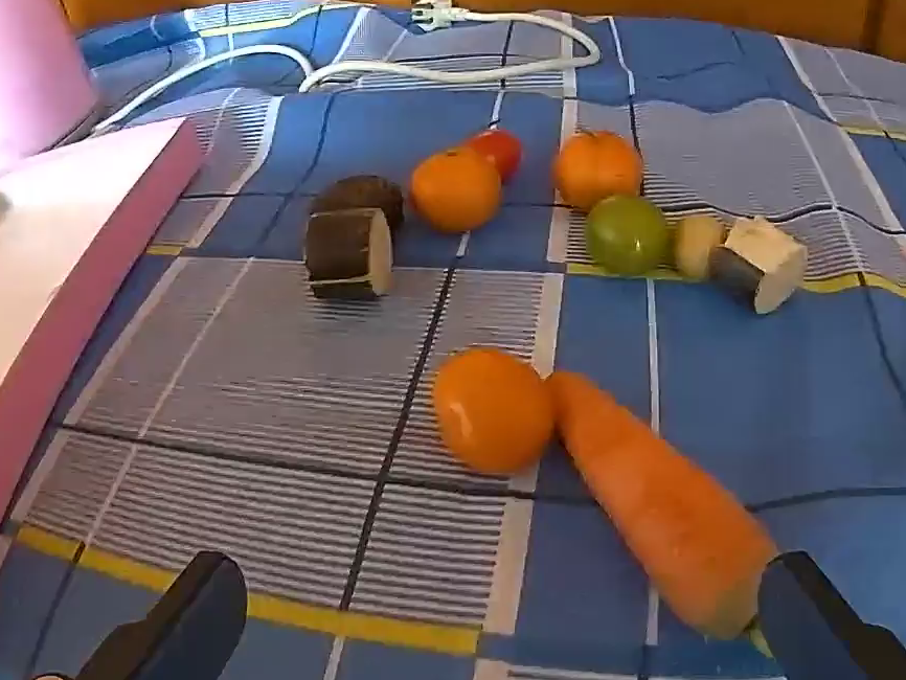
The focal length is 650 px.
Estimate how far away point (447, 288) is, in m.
0.247
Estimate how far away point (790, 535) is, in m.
0.164
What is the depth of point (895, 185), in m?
0.305
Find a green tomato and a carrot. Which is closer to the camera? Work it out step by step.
Green tomato: pixel (628, 233), depth ~ 23.7 cm
Carrot: pixel (692, 535), depth ~ 14.2 cm
Compare the depths: 14.2 < 23.7
Closer: carrot
